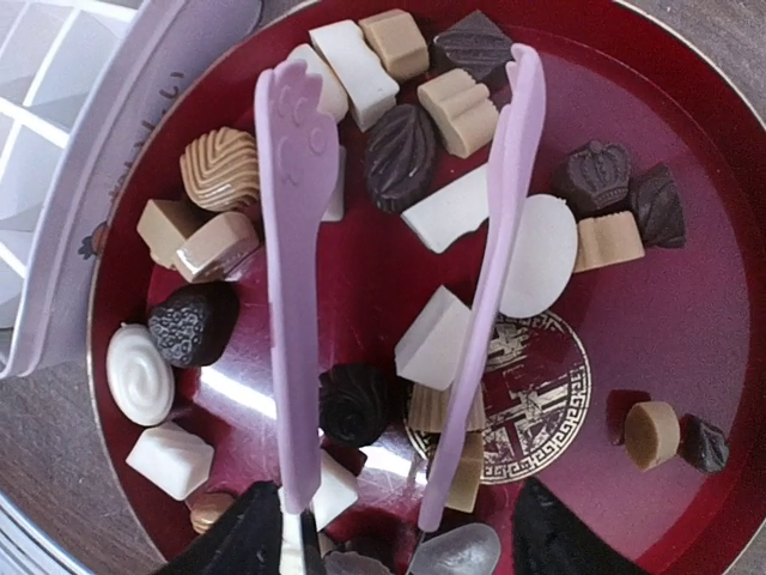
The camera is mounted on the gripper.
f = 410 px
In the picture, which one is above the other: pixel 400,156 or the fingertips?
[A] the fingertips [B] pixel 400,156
B
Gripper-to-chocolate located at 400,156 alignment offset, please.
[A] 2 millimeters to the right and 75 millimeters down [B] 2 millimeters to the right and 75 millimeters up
B
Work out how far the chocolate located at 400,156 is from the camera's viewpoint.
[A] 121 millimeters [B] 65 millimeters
A
